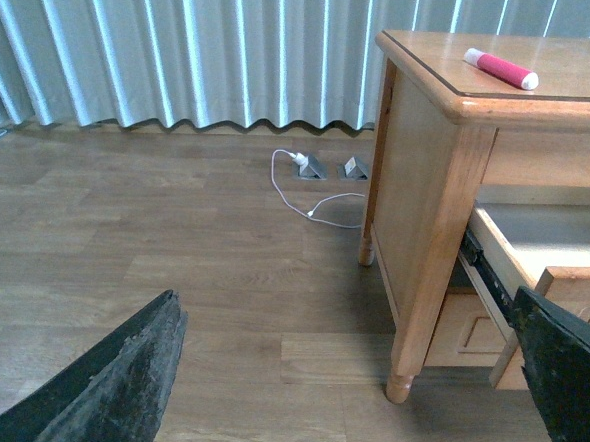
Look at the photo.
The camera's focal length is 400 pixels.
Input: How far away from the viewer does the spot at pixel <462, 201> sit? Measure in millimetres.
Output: Approx. 419 millimetres
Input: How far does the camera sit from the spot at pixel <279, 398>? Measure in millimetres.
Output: Approx. 666 millimetres
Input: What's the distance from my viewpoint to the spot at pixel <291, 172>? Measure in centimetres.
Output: Approx. 139.7 centimetres
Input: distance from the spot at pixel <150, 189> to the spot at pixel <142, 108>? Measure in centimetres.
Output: Approx. 54.4 centimetres
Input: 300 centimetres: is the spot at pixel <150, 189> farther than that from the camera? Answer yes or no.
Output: No
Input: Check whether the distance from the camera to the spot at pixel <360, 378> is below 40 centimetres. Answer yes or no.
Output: No
